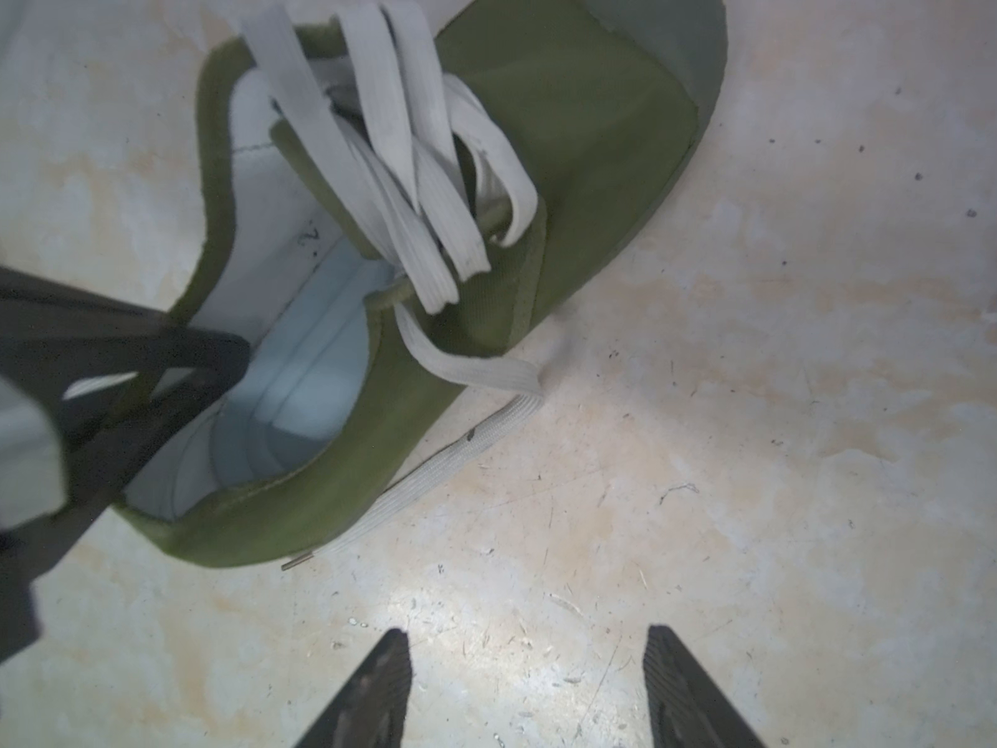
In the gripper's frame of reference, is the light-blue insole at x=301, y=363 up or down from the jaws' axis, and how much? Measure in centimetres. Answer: 2.7 up
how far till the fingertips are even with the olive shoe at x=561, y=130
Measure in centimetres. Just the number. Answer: 9.4
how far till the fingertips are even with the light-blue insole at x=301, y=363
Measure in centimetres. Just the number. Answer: 8.0
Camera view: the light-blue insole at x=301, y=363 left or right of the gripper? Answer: left
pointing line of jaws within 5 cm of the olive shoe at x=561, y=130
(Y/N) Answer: N
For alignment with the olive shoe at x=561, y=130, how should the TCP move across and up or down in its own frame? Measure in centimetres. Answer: 0.9 right / 9.8 up
